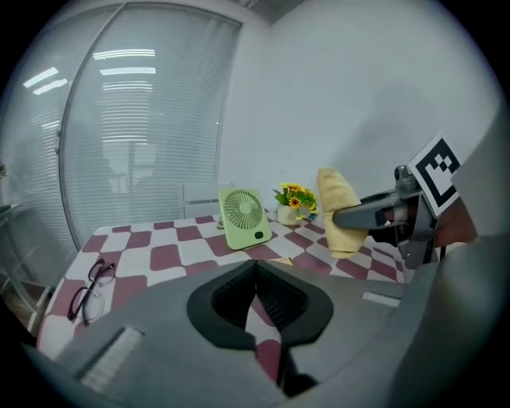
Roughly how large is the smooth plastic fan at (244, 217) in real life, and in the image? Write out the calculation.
True size ≈ 15.8 cm
Edge pixels: (237, 188), (251, 246)
Apparent size = √((251 − 237)² + (246 − 188)²) = 60 px
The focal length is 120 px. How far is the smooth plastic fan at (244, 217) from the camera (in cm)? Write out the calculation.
Distance = focal length × true size ÷ apparent size = 120 × 15.8 ÷ 60 = 31.6 cm
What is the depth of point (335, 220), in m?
0.16
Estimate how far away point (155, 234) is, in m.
0.27
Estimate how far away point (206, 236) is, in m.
0.31
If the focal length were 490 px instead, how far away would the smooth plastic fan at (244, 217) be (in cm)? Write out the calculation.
Distance = focal length × true size ÷ apparent size = 490 × 15.8 ÷ 60 = 129.0 cm
